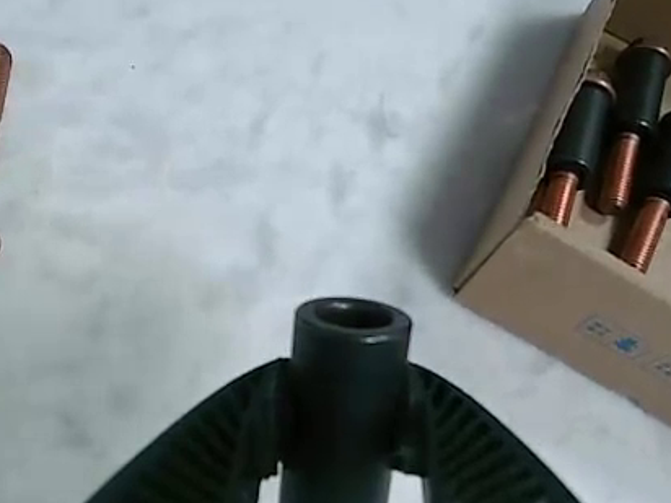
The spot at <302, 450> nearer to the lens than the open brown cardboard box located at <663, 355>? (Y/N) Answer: Y
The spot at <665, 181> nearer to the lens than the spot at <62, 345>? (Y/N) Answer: N
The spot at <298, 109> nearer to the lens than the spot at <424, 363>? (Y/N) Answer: N
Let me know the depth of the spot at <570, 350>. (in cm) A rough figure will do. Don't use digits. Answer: twenty-two centimetres
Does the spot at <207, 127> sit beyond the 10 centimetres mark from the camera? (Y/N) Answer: Y
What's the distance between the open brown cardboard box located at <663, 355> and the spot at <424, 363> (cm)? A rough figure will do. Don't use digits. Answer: seven centimetres
